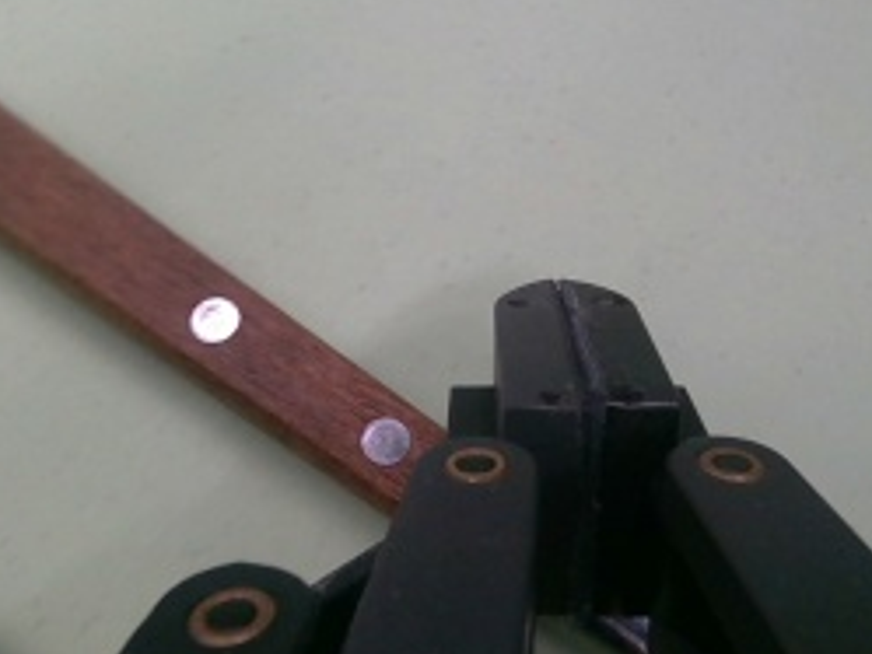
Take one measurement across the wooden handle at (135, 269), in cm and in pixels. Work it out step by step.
Actual size ≈ 1.4 cm
Edge pixels: (108, 309), (164, 229)
Size in the image = √((164 - 108)² + (309 - 229)²) = 98 px
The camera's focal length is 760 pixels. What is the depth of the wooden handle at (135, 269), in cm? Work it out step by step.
Depth = focal length × actual size / size in the image = 760 × 1.4 / 98 = 10.9 cm
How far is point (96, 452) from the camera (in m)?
0.101
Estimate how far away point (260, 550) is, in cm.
10.0
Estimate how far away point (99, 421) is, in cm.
10.2
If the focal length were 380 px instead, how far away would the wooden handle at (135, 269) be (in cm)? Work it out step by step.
Depth = focal length × actual size / size in the image = 380 × 1.4 / 98 = 5.4 cm
